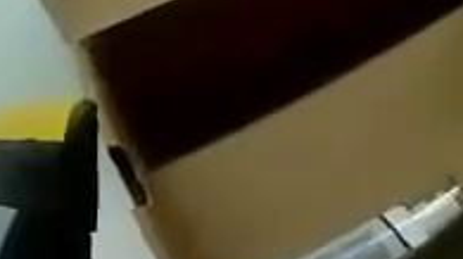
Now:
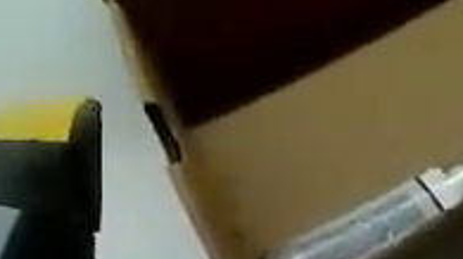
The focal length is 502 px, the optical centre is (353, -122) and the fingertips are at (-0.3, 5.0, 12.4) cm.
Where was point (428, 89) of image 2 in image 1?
[391, 127]
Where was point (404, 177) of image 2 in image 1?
[369, 215]
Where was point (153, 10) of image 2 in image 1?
[114, 51]
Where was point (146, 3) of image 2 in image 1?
[107, 44]
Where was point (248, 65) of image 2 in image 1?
[210, 105]
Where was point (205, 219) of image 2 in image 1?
out of view
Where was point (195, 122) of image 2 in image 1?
[159, 163]
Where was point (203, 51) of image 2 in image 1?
[166, 91]
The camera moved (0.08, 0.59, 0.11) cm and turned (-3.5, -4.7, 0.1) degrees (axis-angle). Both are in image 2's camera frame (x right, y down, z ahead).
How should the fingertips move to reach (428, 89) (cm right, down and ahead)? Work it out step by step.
Same point in image 1: (391, 127)
Lens distortion: too large to triangulate
Estimated depth ~ 26.4 cm
Right of the camera ~ 4.2 cm
Down from the camera ~ 11.9 cm
Offset = (right, down, depth) - fingertips = (4.2, 11.9, 26.4) - (-0.3, 5.0, 12.4) = (4.5, 6.9, 14.0) cm
Between the fingers? no
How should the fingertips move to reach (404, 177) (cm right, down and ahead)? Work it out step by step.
Same point in image 1: (369, 215)
Lens distortion: too large to triangulate
Estimated depth ~ 22.1 cm
Right of the camera ~ 2.6 cm
Down from the camera ~ 15.1 cm
Offset = (right, down, depth) - fingertips = (2.6, 15.1, 22.1) - (-0.3, 5.0, 12.4) = (2.9, 10.1, 9.7) cm
Between the fingers? no
